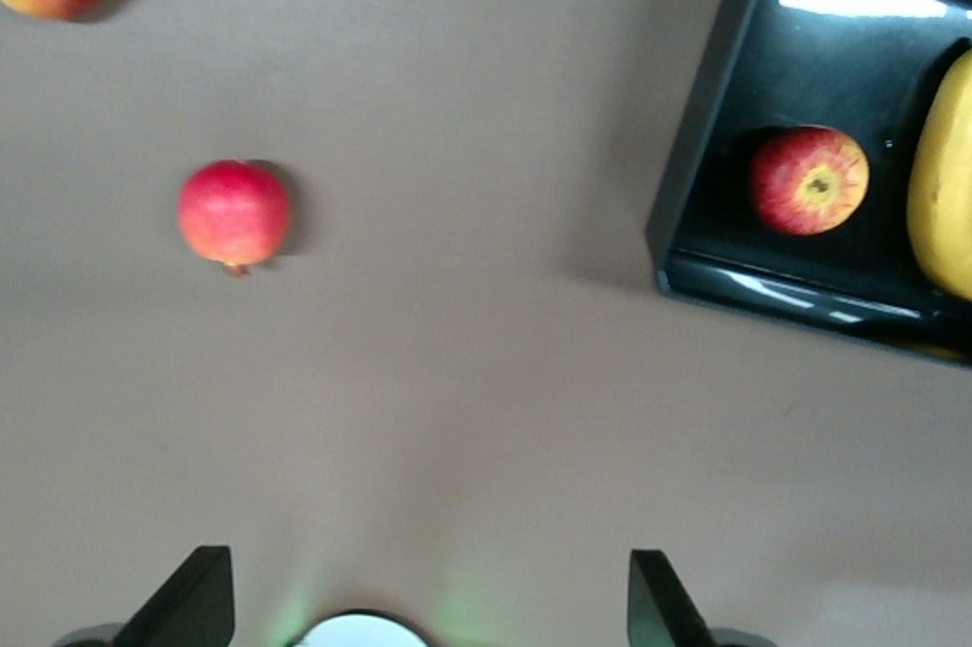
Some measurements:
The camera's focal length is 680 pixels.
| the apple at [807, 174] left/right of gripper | Right. |
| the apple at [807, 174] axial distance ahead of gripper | 28 cm. |
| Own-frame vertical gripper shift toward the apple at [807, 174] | Up. |
